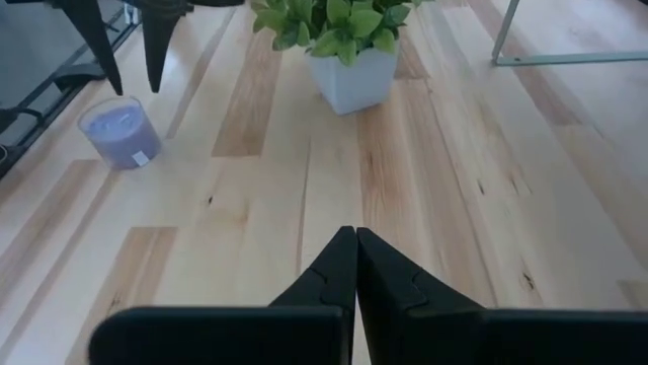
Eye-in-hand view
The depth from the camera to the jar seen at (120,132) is 0.28 m.
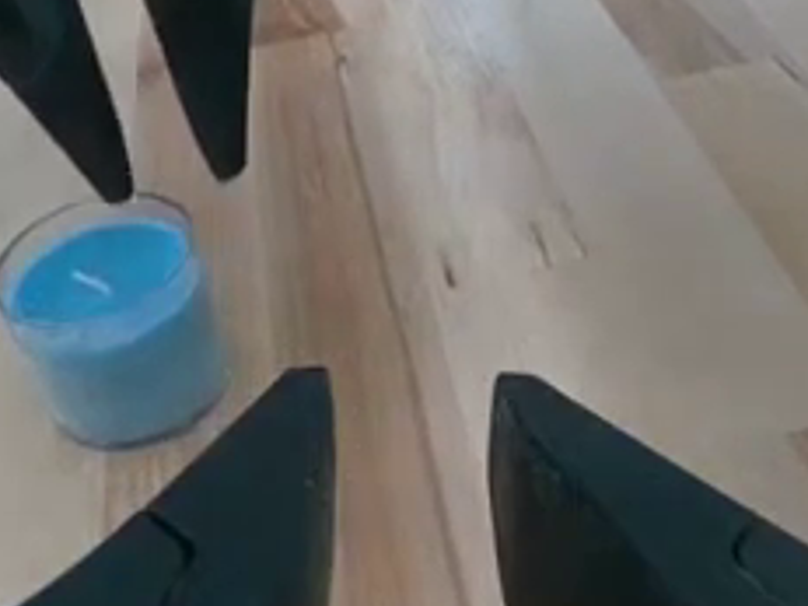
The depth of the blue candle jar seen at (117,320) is 0.26 m.
